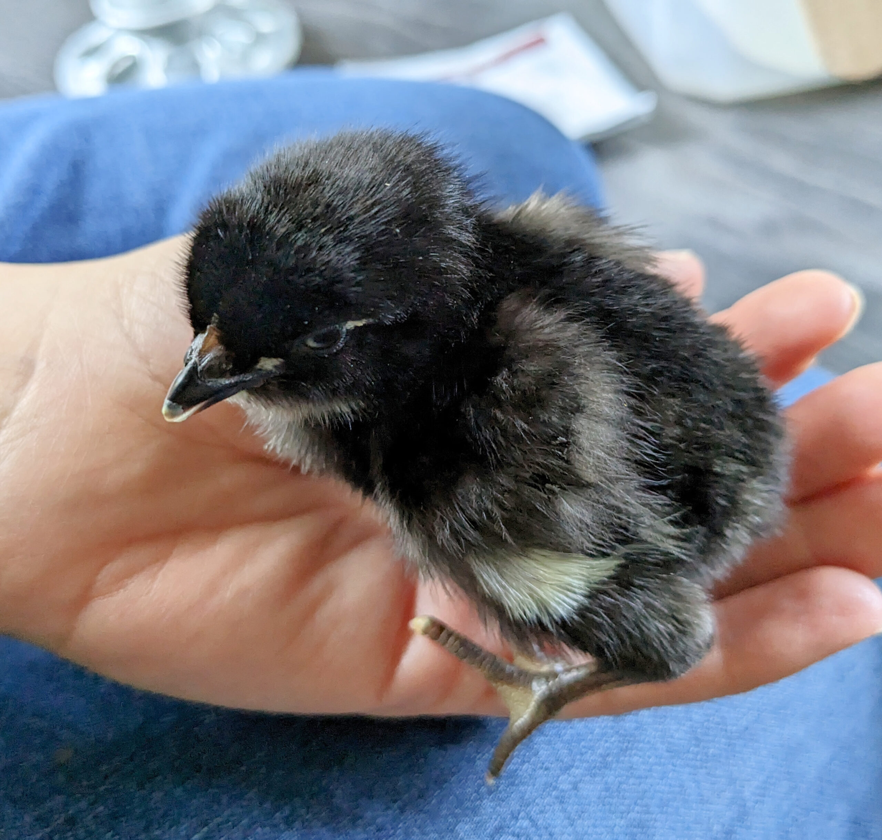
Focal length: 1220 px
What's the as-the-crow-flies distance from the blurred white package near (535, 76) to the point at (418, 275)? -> approximately 20.2 centimeters
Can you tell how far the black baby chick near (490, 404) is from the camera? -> approximately 15.5 centimeters
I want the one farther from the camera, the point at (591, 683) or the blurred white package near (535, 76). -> the blurred white package near (535, 76)
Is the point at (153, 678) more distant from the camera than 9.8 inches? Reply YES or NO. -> NO
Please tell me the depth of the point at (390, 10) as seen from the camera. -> approximately 36.1 centimeters
